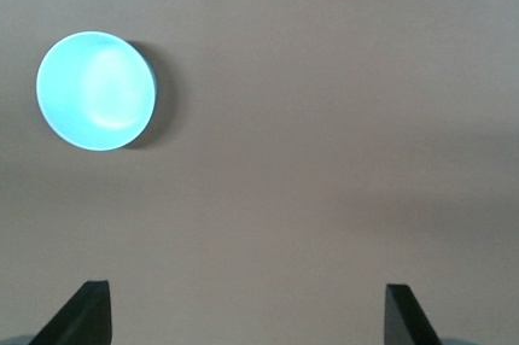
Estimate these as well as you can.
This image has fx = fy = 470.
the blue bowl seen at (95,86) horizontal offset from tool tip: 18.7 cm left
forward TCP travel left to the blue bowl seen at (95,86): 34.8 cm
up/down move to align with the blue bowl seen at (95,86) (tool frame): 6.2 cm up
